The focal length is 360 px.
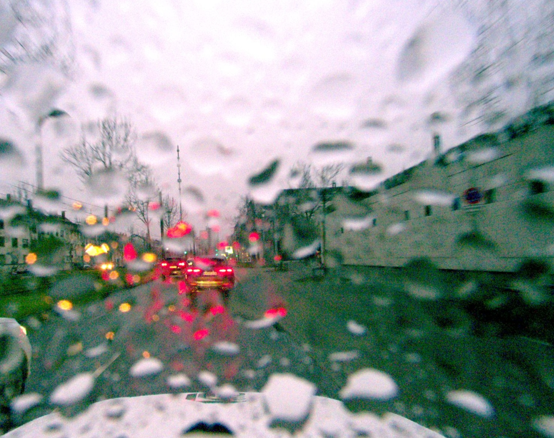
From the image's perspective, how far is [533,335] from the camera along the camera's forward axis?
611 cm

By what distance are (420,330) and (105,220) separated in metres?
16.7

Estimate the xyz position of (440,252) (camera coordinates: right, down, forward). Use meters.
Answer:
(8.71, 1.91, 21.97)

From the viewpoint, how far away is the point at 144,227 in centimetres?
3140

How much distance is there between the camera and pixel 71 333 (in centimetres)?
658

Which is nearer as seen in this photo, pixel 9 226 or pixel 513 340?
pixel 513 340

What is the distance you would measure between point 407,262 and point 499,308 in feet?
59.3

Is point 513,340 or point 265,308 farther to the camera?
point 265,308

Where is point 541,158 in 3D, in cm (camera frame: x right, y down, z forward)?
(958, -210, 1590)

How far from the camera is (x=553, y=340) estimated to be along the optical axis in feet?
19.3

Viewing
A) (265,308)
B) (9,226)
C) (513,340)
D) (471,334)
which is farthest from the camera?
(9,226)

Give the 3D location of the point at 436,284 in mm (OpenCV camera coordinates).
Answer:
(5580, 2387, 14274)

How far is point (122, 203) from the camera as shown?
29.8 metres

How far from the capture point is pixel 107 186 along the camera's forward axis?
18771 mm

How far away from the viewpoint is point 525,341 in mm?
5851

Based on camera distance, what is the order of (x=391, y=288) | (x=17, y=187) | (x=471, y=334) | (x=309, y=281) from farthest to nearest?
(x=17, y=187) → (x=309, y=281) → (x=391, y=288) → (x=471, y=334)

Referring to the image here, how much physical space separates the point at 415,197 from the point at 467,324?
18.1 metres

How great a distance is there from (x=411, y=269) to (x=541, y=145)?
996cm

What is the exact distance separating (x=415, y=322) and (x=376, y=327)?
0.80m

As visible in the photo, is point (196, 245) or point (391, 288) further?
point (391, 288)

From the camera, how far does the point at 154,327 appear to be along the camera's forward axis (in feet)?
24.3

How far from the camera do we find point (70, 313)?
915 cm

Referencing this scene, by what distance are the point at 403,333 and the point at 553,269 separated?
37.9ft
